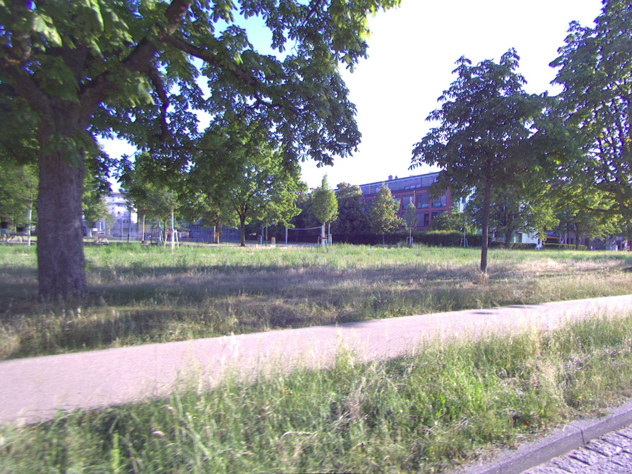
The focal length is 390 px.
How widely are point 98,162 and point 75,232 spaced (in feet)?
12.5

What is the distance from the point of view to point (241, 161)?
11.1m

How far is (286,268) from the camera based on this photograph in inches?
471

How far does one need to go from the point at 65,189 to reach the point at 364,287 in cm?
565

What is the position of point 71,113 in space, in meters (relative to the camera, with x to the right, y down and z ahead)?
(-3.76, -1.83, 6.17)

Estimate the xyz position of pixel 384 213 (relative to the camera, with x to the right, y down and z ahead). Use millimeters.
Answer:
(10002, -3340, 56145)

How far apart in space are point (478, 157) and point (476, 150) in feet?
2.97

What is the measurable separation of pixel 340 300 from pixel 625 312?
446 centimetres

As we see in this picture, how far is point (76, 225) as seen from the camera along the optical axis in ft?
21.4

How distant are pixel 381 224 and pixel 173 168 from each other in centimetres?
4491

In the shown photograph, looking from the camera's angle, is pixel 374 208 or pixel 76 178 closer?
pixel 76 178

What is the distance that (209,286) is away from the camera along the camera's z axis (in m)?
7.16

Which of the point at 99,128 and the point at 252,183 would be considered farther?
the point at 252,183

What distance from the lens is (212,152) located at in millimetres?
10529

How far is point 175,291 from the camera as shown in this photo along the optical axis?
6.75 meters

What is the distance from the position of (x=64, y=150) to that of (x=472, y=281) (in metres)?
8.89

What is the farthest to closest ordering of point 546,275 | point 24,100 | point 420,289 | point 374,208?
point 374,208 > point 546,275 > point 420,289 > point 24,100

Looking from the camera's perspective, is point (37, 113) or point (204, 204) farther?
point (204, 204)

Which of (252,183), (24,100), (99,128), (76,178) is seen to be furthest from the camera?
(252,183)

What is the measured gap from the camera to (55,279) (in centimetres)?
614

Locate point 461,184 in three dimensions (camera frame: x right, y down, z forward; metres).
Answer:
(4.40, -1.52, 11.52)

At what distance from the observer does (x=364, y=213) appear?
62.3m

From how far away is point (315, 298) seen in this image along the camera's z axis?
23.1 feet
